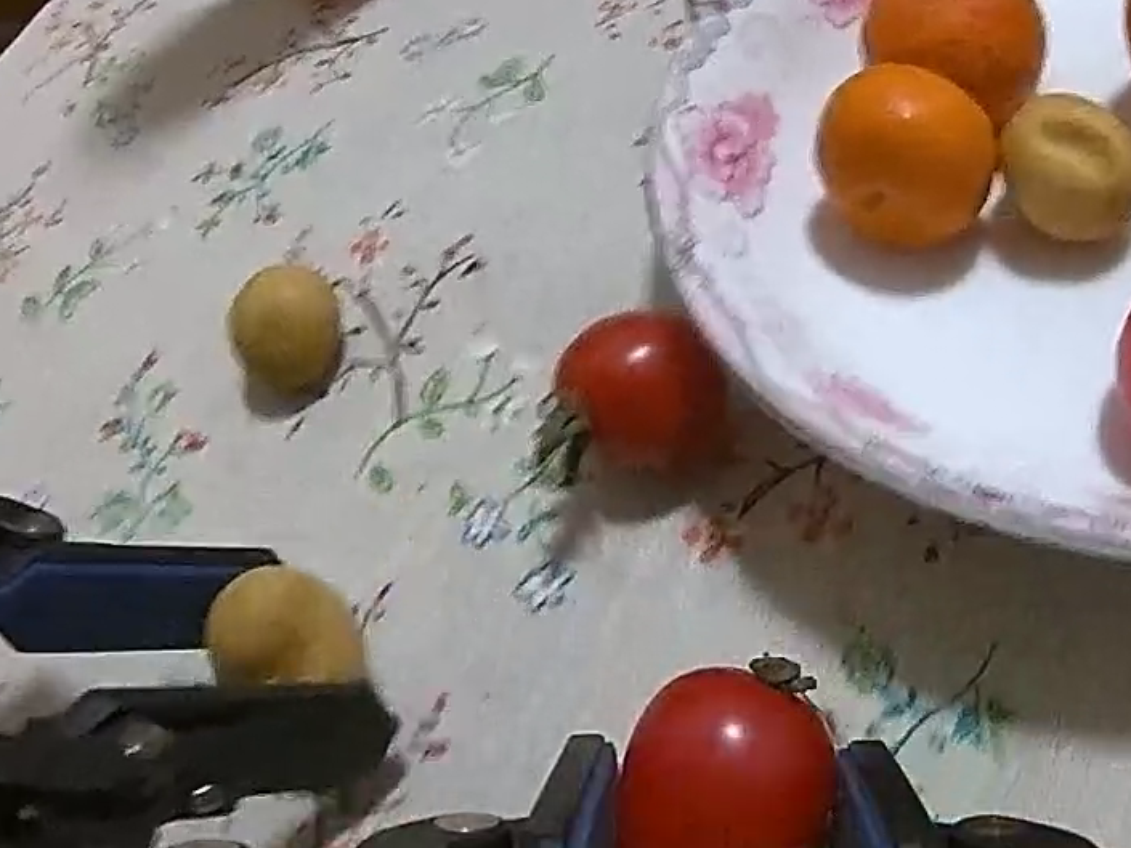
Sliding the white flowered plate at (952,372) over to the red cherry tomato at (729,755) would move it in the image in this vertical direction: down.
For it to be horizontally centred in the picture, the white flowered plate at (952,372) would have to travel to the left.
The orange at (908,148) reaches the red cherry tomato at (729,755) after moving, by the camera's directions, 3.0 centimetres to the left, 8.7 centimetres down and 5.6 centimetres back.
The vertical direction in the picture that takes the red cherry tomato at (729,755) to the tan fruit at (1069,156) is up.
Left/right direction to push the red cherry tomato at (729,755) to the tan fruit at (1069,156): right.
